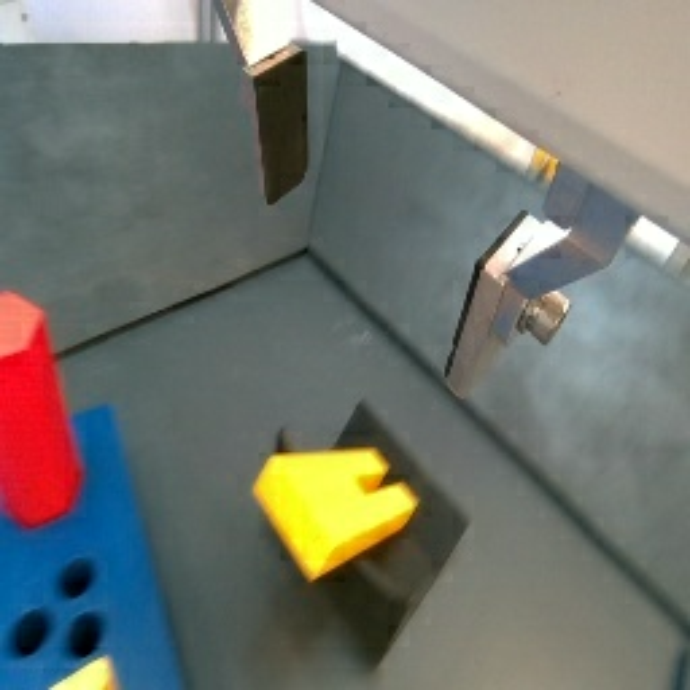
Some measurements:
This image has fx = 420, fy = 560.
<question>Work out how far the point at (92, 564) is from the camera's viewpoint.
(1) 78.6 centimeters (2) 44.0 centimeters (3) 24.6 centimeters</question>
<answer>(3)</answer>
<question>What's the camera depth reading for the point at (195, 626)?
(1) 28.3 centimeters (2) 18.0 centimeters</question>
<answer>(1)</answer>
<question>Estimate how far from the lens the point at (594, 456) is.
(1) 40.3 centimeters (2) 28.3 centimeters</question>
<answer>(1)</answer>
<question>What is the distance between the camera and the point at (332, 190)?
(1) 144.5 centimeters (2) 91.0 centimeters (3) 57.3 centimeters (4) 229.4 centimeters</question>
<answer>(3)</answer>
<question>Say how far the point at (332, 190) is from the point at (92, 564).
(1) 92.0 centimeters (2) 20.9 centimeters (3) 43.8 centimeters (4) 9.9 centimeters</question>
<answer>(3)</answer>
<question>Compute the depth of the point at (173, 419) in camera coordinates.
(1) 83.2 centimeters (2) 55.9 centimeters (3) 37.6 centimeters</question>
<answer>(3)</answer>
